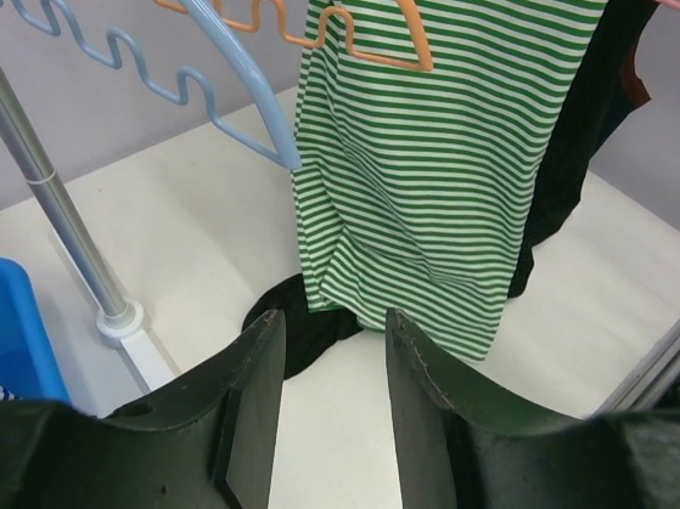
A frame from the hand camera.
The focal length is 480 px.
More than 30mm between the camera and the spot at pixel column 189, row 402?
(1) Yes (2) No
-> (1) Yes
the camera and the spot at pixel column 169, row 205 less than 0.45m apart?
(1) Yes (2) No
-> (2) No
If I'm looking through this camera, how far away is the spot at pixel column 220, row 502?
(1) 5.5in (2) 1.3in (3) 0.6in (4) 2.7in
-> (4) 2.7in
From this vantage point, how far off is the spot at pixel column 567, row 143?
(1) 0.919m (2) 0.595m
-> (2) 0.595m
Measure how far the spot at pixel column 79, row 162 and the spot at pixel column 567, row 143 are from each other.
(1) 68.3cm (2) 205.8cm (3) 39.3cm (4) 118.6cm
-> (1) 68.3cm
